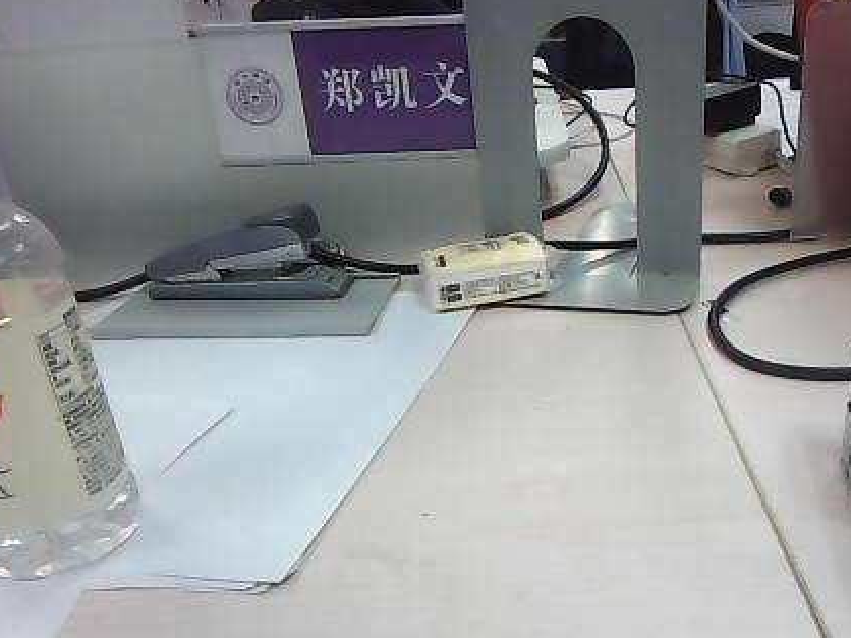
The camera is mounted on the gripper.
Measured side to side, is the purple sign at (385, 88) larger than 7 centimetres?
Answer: Yes
